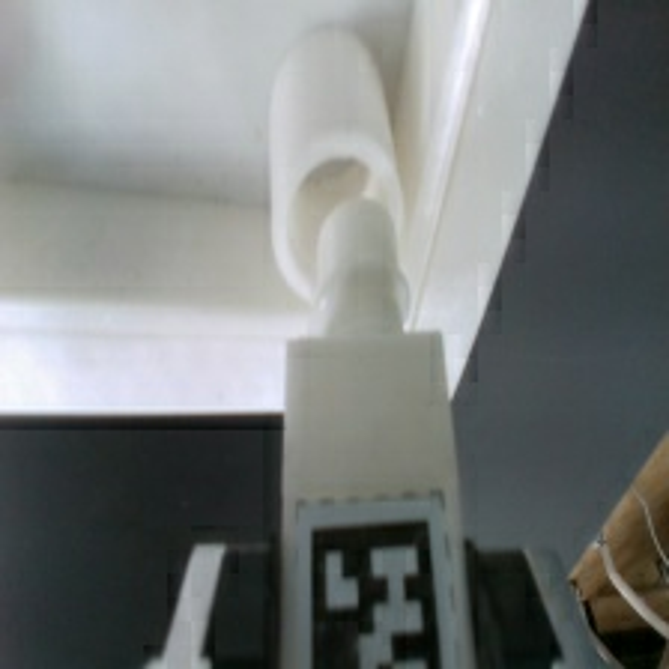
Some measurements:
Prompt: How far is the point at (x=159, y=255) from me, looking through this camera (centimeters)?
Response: 13.1 cm

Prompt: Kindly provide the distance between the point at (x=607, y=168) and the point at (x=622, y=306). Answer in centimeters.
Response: 4.9 cm

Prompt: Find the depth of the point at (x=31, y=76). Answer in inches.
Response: 4.7 in

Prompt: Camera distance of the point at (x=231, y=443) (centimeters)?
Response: 20.5 cm

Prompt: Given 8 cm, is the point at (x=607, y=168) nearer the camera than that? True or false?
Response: False

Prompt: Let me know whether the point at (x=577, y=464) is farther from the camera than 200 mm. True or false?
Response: True

